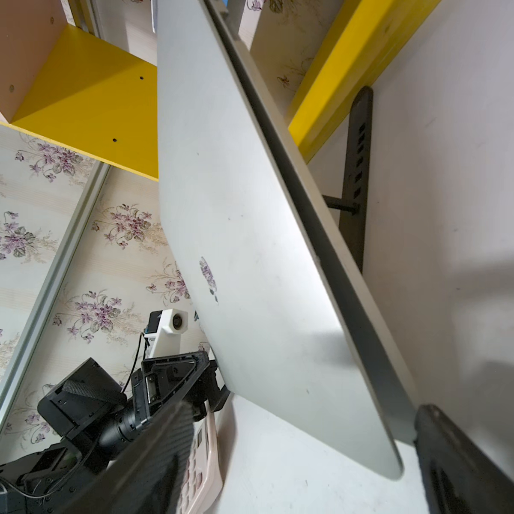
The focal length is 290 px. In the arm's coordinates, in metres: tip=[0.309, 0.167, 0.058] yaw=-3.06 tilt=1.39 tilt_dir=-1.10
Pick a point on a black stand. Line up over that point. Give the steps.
Black stand: at (352, 204)
Spot straight below the gripper: (353, 426)
Offset right in the image ≈ -0.016 m
Offset up in the image ≈ 0.140 m
Image right, in the arm's axes = (cos(yaw), sin(yaw)) = (cos(-3.06), sin(-3.06)) = (-0.997, -0.082)
Image up, in the arm's axes = (-sin(yaw), cos(yaw)) = (0.082, -0.997)
Move = offset right × image right + offset up × image up = -0.016 × (-0.997, -0.082) + 0.140 × (0.082, -0.997) = (0.027, -0.138) m
Goal = tip + move = (0.309, 0.167) + (0.027, -0.138) = (0.336, 0.029) m
Distance to move = √(0.027² + (-0.138)²) = 0.141 m
Lined up before moving (within 0.02 m)? 0.141 ≥ 0.02, so no
